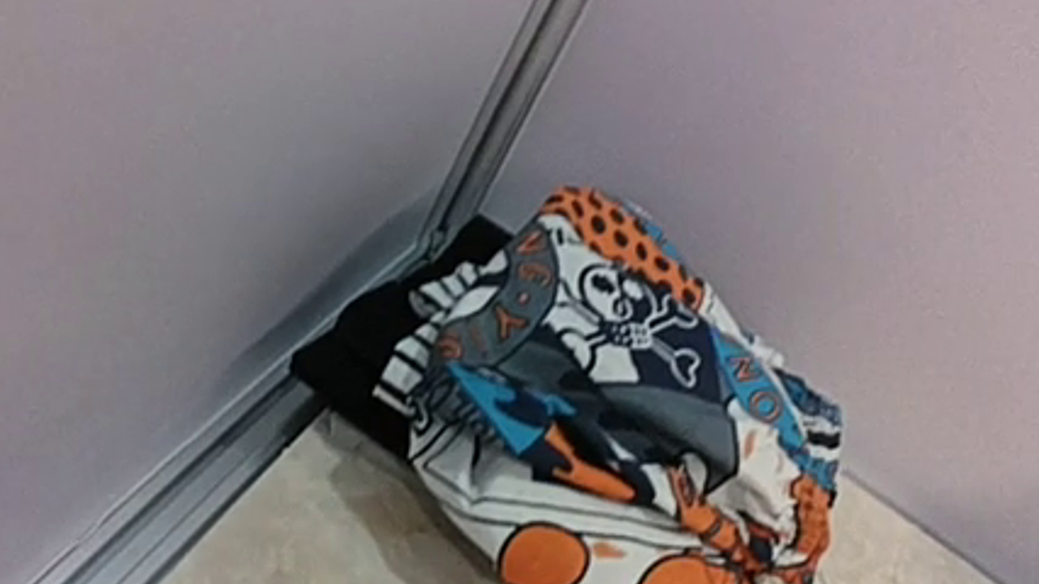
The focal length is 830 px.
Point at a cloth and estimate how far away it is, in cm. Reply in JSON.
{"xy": [638, 461], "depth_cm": 40.1}
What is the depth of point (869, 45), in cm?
51.3
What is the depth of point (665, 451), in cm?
42.4
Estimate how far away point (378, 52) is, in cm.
38.1
